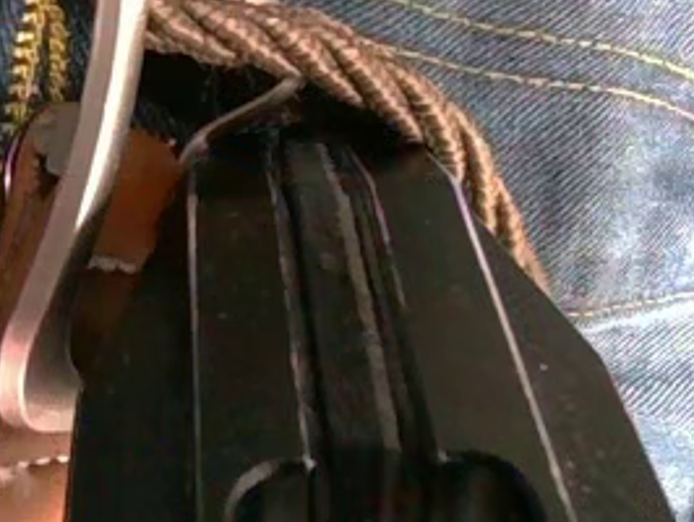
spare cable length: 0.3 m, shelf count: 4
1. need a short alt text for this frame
Close-up of a black ridged object in front of blue denim, a brown braided strip and a silver metal piece.
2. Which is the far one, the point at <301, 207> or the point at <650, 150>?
The point at <650, 150>
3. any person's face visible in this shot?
No, there's no face in view.
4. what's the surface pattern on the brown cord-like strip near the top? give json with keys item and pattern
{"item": "brown cord-like strip", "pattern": "twisted rope-like braid"}
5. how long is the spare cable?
0.3 m
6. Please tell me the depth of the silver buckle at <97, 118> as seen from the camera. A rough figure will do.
83 mm
